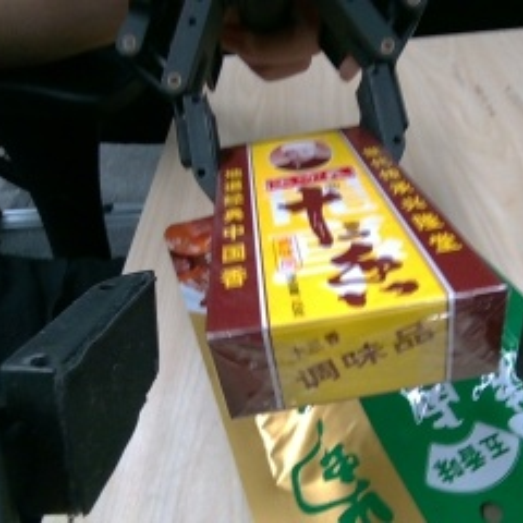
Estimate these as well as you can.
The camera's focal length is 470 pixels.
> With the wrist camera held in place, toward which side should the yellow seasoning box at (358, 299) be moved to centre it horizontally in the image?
Left.
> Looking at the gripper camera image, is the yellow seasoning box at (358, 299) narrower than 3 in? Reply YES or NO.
YES.
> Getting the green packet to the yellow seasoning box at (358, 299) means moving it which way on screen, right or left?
Left.
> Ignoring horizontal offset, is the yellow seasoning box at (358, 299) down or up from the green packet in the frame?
Up.
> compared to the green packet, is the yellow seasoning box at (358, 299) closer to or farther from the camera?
Closer.
